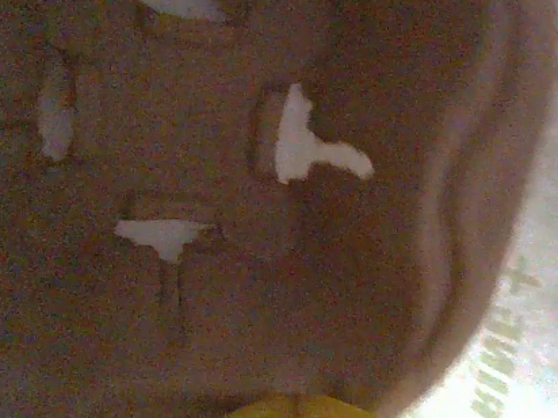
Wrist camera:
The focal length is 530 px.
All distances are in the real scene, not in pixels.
point (x=115, y=268) to point (x=188, y=121) straight line: 0.038 meters
nearer the camera, point (x=115, y=268) or point (x=458, y=102): point (x=458, y=102)
depth of point (x=270, y=254): 0.129 meters
Euclidean point (x=270, y=254)–point (x=458, y=102): 0.056 meters
